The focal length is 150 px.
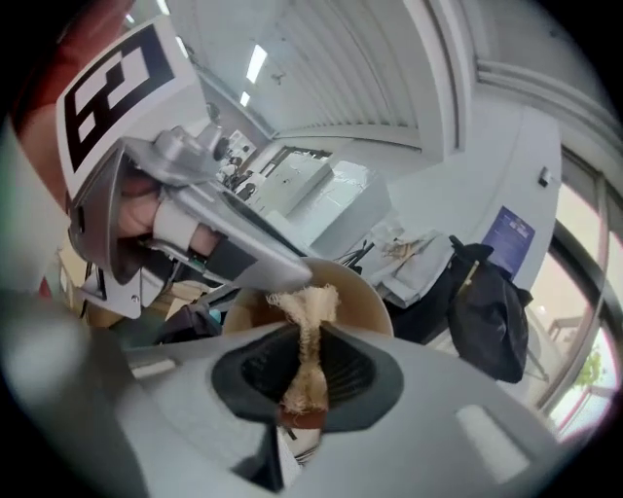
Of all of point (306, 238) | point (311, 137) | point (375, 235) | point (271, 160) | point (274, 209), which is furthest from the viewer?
point (271, 160)

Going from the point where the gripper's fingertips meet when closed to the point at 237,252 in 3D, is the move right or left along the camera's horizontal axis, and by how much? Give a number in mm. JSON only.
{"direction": "left", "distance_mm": 33}

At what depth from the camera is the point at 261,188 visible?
5.385ft

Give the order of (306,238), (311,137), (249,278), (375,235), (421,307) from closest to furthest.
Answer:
(249,278) < (421,307) < (375,235) < (306,238) < (311,137)

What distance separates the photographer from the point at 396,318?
1.553 feet

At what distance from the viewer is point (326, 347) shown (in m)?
0.093

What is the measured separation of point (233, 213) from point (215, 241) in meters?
0.021

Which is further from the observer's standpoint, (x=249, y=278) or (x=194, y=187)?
(x=249, y=278)

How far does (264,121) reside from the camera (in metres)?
3.946

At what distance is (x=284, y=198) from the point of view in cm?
120.3

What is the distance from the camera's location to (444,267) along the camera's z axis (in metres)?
0.499

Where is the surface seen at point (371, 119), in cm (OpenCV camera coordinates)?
(77.5, -172.5, 149.1)

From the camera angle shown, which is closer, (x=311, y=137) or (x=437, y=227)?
(x=437, y=227)

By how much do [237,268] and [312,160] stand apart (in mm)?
1413

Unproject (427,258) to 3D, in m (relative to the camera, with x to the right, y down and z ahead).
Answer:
(0.490, 0.041, 0.532)

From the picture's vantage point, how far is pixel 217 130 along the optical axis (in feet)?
0.228

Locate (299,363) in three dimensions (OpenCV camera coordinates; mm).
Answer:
(-11, 90, 97)

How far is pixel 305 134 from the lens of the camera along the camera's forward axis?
2.869 m

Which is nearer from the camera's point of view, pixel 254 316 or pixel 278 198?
pixel 254 316

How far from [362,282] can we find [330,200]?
3.148ft

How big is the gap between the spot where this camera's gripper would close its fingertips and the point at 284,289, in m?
0.026

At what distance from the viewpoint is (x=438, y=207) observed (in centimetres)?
86.4

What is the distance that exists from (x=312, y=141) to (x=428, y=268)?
130.16 inches

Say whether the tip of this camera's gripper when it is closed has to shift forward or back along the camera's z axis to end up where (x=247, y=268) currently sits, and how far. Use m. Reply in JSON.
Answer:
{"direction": "back", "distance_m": 0.025}

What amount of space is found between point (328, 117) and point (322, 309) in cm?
312.6

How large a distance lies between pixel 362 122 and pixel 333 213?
184.1cm

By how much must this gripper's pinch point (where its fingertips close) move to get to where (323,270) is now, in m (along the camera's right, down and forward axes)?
(0.016, -0.034, 0.016)
